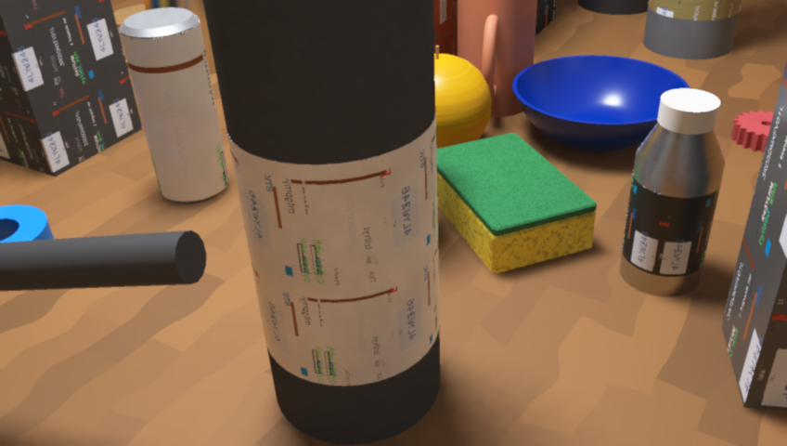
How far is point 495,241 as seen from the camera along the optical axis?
1.511 feet

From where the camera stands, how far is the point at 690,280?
446 mm

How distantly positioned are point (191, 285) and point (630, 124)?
32.8cm

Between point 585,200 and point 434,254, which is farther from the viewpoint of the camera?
point 585,200

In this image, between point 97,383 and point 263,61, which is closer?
point 263,61

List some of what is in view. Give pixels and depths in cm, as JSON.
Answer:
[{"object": "bowl", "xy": [595, 99], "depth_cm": 66.0}, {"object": "gear", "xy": [752, 129], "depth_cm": 59.2}]

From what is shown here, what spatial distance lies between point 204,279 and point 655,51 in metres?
0.528

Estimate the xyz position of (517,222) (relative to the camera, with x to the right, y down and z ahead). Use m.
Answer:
(0.075, 0.000, 0.460)

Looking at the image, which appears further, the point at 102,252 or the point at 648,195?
the point at 648,195

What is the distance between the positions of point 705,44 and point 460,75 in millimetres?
321

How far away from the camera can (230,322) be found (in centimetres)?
44.9

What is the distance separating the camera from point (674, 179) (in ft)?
1.338

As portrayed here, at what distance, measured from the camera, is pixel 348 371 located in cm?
34.1

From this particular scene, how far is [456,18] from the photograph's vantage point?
693mm

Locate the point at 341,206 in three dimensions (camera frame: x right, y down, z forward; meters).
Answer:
(-0.020, -0.006, 0.293)

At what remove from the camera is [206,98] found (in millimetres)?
533

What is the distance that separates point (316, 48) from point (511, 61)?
16.06 inches

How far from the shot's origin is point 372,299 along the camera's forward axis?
1.053ft
